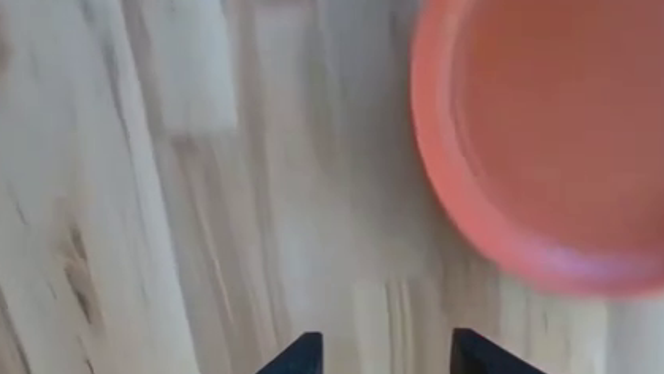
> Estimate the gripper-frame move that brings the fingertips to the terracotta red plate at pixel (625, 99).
12.2 centimetres to the right, 4.5 centimetres up, 15.5 centimetres forward
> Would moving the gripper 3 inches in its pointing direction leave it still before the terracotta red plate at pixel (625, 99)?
yep
